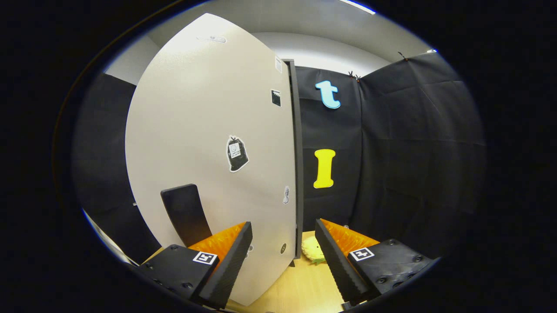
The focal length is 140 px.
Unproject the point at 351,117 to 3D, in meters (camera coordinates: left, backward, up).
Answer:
(-0.506, -0.906, 0.373)

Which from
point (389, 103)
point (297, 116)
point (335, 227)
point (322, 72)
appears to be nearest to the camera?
point (335, 227)

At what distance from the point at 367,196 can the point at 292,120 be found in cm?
90.3

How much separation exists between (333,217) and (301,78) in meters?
1.22

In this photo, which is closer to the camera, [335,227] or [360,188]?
[335,227]

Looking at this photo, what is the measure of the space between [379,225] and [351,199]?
34.2 cm

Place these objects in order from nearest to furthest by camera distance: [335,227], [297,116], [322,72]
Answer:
[335,227] < [297,116] < [322,72]

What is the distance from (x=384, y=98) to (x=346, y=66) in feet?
1.65

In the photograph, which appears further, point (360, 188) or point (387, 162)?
point (360, 188)

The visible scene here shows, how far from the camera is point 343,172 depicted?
0.95 m

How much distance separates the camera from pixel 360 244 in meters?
0.08

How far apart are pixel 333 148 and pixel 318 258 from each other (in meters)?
0.77

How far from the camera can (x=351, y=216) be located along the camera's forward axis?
1.01m

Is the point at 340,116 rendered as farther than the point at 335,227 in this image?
Yes

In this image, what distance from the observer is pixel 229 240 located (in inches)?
3.84

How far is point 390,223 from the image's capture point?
0.65m

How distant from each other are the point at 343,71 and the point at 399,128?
704mm

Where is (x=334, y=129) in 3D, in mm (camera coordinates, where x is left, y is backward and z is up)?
(-358, -906, 254)

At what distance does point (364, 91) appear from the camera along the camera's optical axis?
33.11 inches

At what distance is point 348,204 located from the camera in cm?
99.2

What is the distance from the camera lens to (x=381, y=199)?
76.3 cm

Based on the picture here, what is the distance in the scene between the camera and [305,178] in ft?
3.04

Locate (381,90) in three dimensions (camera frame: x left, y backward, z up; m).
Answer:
(-0.696, -0.687, 0.578)
